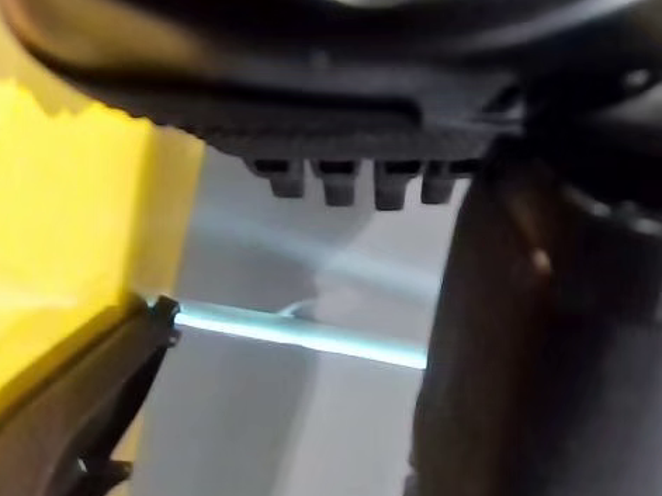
Estimate the true distance between pixel [464, 218] and pixel [661, 423].

In the real scene, pixel [464, 218] and pixel [661, 423] are separated by 4 cm, point to point.

how far away is pixel [319, 151] from pixel [659, 52]

The actual distance between pixel [659, 52] and pixel [319, 151] is close to 5 cm.

Pixel [451, 410] is how far from the camera?

Looking through the camera, pixel [451, 410] is about 7 cm away.

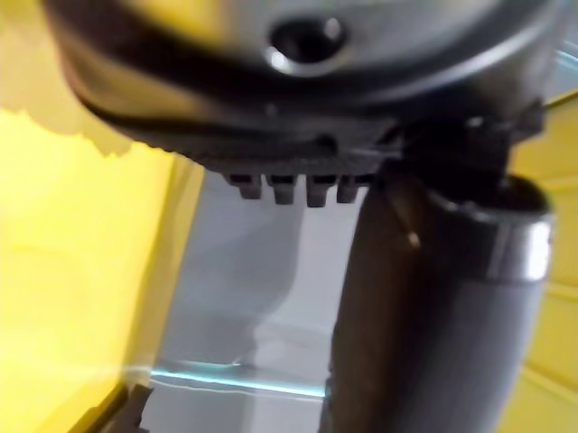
Estimate the true distance between pixel [33, 41] and pixel [485, 387].

In the real scene, pixel [33, 41] and pixel [485, 387] are separated by 20 cm, point to point.

how far away is pixel [365, 69] from pixel [279, 164]

The actual distance between pixel [279, 164] and pixel [365, 69] is close to 3 cm.

Pixel [365, 69] is how far from the camera?

Looking through the camera, pixel [365, 69] is about 4 cm away.

